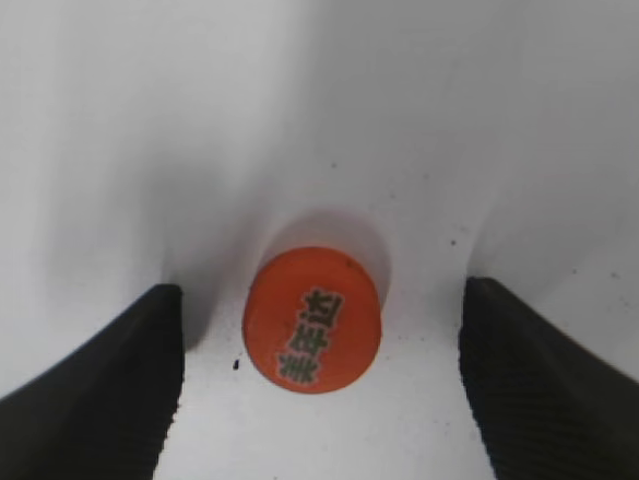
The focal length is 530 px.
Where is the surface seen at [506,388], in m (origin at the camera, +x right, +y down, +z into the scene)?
(0.033, 0.027, 0.098)

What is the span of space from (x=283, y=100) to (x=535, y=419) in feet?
0.23

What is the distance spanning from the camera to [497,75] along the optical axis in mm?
97

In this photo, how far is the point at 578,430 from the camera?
0.236 ft

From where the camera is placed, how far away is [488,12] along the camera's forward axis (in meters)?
0.09

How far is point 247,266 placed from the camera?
115mm

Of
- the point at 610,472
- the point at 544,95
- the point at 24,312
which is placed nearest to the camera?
the point at 610,472

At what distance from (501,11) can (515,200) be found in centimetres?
3.6

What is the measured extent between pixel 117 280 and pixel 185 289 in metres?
0.01

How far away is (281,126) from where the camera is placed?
10.3 centimetres

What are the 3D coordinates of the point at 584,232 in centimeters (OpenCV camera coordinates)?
(5.4, -0.2, 10.8)

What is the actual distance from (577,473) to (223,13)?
0.301ft

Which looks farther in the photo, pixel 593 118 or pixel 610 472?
pixel 593 118

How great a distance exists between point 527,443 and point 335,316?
38mm

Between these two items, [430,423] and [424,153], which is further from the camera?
[430,423]

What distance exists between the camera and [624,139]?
0.10 meters

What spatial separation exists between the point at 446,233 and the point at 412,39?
0.127 feet

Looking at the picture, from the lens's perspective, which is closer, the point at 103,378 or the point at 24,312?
the point at 103,378

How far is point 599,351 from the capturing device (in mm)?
118

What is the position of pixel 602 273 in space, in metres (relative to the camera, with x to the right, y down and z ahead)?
(0.058, 0.007, 0.111)

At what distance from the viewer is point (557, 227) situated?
0.11 meters

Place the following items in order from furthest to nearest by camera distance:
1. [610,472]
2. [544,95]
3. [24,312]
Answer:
1. [24,312]
2. [544,95]
3. [610,472]

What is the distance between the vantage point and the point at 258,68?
0.10m
